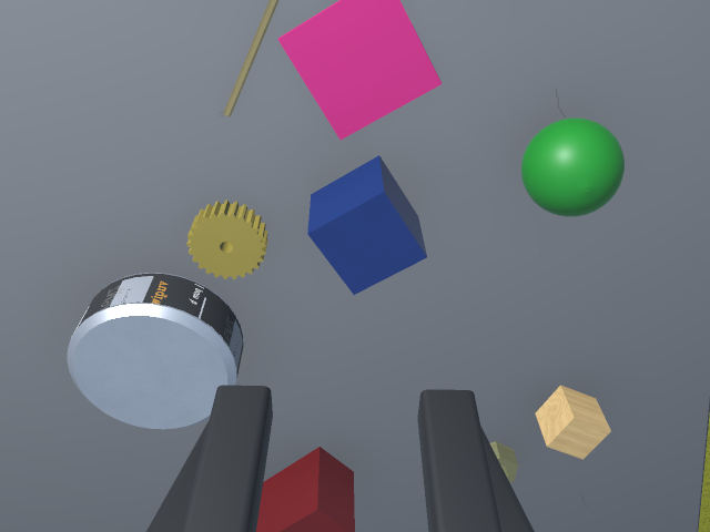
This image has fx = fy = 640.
the spot at (x=328, y=22) camera distance:
262mm
farther from camera (the ball at (x=572, y=167) vs the can at (x=155, y=350)):
the can
the tile at (x=359, y=61) depth value:
271mm
depth to the block at (x=308, y=497):
377mm
the gear at (x=227, y=239) depth (from camera):
305mm
the cube at (x=365, y=226) z distance from camera:
274mm
the spot at (x=168, y=29) observed depth:
265mm
the spot at (x=275, y=41)/the spot at (x=176, y=294) closer to camera:
the spot at (x=275, y=41)
